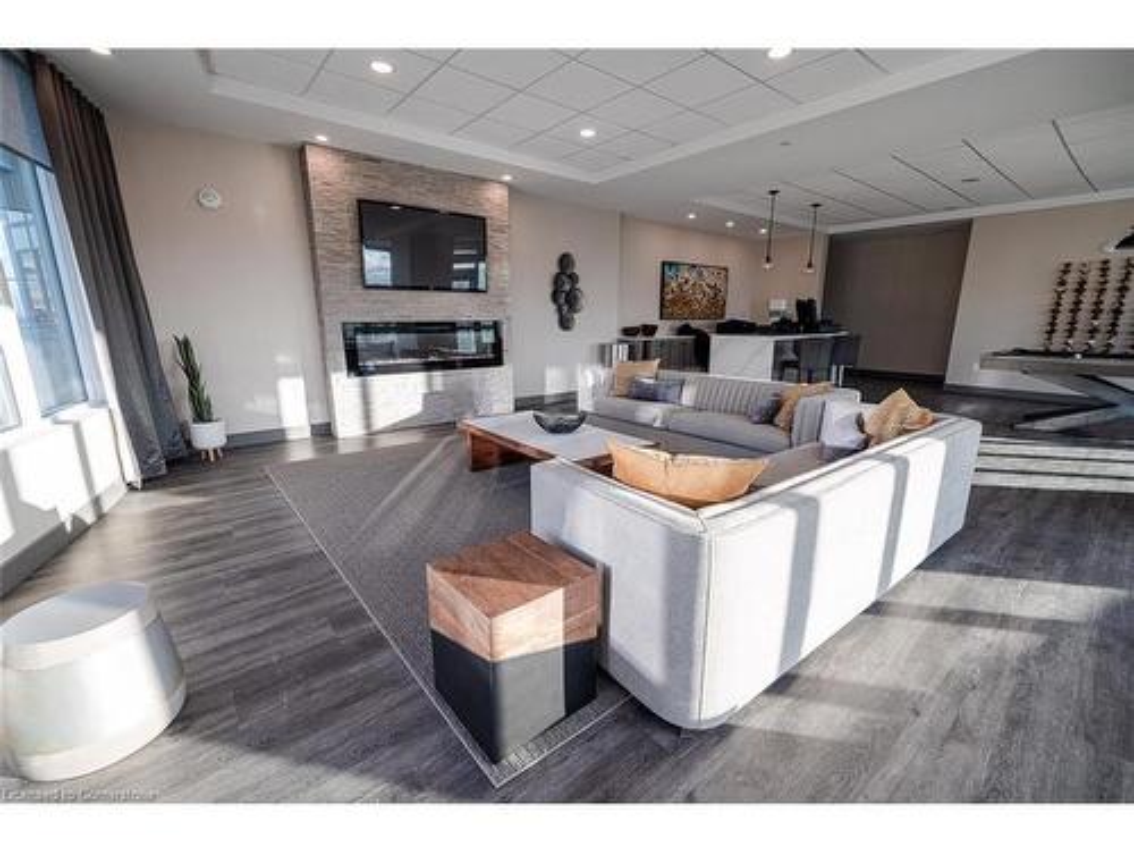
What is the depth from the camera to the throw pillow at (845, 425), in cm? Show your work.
Edges: (843, 398), (843, 450)
Actual span across the line of sight: about 27.5 cm
Span in the image = 450 - 398 = 52 px
Focal length: about 490 px
Depth = focal length * actual span / span in the image = 490 * 27.5 / 52 = 259.1 cm
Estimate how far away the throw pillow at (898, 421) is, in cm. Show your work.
Edges: (865, 438), (934, 413)
Actual span across the line of sight: about 37.1 cm
Span in the image = sqrt((934 - 865)^2 + (438 - 413)^2) = 73 px
Depth = focal length * actual span / span in the image = 490 * 37.1 / 73 = 249.0 cm
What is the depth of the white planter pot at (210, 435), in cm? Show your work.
Edges: (189, 435), (227, 435)
Actual span across the line of sight: about 32.9 cm
Span in the image = 227 - 189 = 38 px
Depth = focal length * actual span / span in the image = 490 * 32.9 / 38 = 424.2 cm
